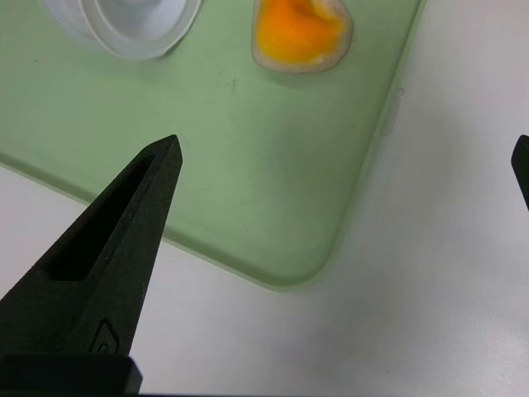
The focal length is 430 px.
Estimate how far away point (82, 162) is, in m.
0.32
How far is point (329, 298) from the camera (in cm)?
25.5
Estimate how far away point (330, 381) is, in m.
0.25
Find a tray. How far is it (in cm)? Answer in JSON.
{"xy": [51, 106], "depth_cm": 33.9}
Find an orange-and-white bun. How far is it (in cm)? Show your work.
Pixel: (302, 20)
Edges: (252, 27), (352, 27)
Size in pixels = 352 - 252 = 100 px
True size ≈ 5.9 cm
Distance from the camera = focal length × true size / size in pixels = 430 × 5.9 / 100 = 25.4 cm
